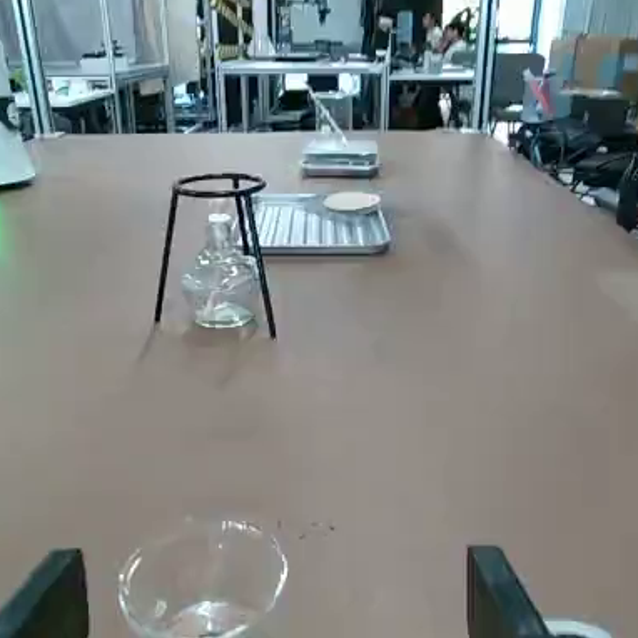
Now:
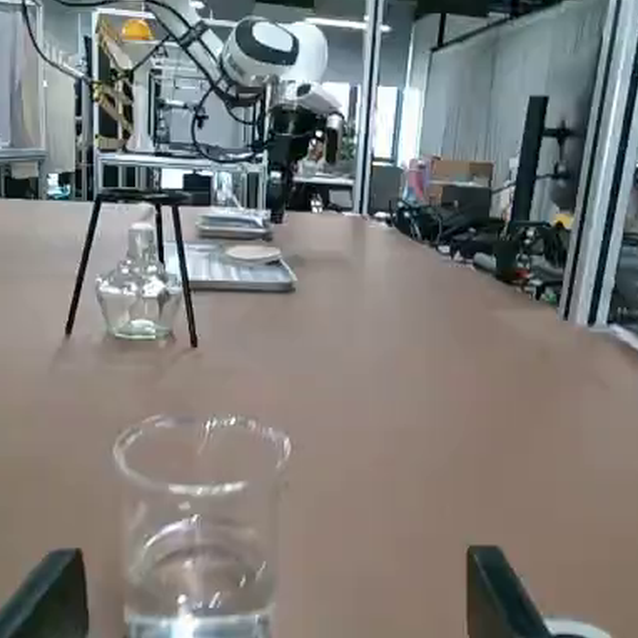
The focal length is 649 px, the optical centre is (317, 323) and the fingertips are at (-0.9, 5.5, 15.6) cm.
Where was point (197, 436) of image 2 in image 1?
[213, 538]
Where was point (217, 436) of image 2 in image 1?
[230, 540]
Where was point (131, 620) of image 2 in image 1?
out of view
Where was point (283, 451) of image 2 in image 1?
[283, 567]
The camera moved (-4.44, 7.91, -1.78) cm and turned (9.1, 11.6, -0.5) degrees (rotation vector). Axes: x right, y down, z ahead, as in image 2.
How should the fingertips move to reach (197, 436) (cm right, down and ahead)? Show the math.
Match in image 1: (213, 538)
Lens distortion: small
Without the rotation = (213, 538) rotated by (-9.1, -11.6, 0.5) degrees = (56, 675)
Disparity in y = 675 - 436 = 239 px
Pixels from centre = 675 - 323 = 352 px
Depth = (focal length * move down - pixels from centre * move ahead) / disparity = (649 * 7.91 - 352 * (-1.78)) / 239 = (5133.59 - (-626.56)) / 239 = 5760.15 / 239 = 24.1 cm
Right of the camera = (x - centre x) * depth / focal length = (197 - 317) * 24.1 / 649 = -4.5 cm
Down from the camera = (y - centre y) * depth / focal length = (436 - 323) * 24.1 / 649 = 4.2 cm
From the fingertips = (right, down, depth) - fingertips = (-4.5, 4.2, 24.1) - (-0.9, 5.5, 15.6) = (-3.6, -1.3, 8.5) cm
Between the fingers? no
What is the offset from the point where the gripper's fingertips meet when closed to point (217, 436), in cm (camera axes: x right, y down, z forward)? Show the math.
Match in image 1: (230, 540)
Lens distortion: small
Without the rotation = (230, 540) rotated by (-9.1, -11.6, 0.5) degrees = (76, 676)
Disparity in y = 676 - 436 = 240 px
Pixels from centre = 676 - 323 = 353 px
Depth = (focal length * move down - pixels from centre * move ahead) / disparity = (649 * 7.91 - 353 * (-1.78)) / 240 = (5133.59 - (-628.34)) / 240 = 5761.93 / 240 = 24.0 cm
Right of the camera = (x - centre x) * depth / focal length = (217 - 317) * 24.0 / 649 = -3.7 cm
Down from the camera = (y - centre y) * depth / focal length = (436 - 323) * 24.0 / 649 = 4.2 cm
From the fingertips = (right, down, depth) - fingertips = (-3.7, 4.2, 24.0) - (-0.9, 5.5, 15.6) = (-2.8, -1.3, 8.4) cm
Between the fingers? no
